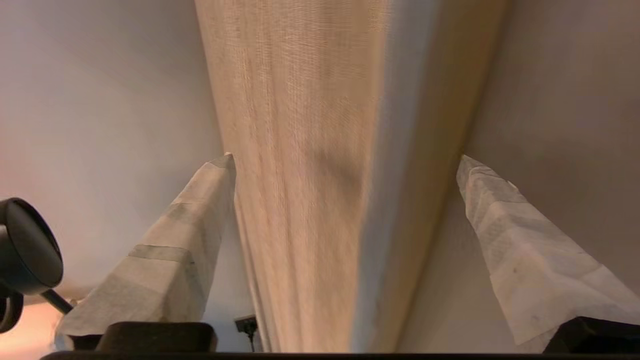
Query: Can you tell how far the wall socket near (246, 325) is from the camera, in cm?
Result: ~94.5 centimetres
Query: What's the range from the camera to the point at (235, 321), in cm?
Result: ~97.0 centimetres
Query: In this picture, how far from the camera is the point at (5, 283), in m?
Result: ~0.381 metres
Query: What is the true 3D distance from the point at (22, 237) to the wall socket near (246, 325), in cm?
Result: ~66.0 centimetres
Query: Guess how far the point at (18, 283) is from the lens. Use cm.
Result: ~38.9 centimetres
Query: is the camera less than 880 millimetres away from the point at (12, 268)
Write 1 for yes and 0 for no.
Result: 1
